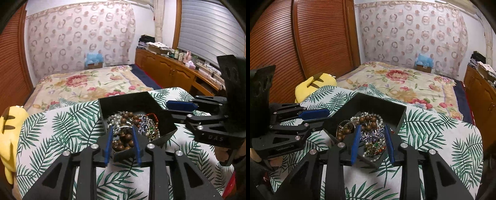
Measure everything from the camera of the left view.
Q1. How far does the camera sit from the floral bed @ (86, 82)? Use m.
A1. approximately 0.940 meters

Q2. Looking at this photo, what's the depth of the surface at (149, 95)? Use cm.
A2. approximately 23.0 centimeters

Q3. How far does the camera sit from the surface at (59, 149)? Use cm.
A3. approximately 15.3 centimeters

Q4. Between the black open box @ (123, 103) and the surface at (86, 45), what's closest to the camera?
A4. the black open box @ (123, 103)

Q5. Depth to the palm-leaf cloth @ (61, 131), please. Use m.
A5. approximately 0.189 meters

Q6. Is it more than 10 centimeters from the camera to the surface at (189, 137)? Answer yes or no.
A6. yes

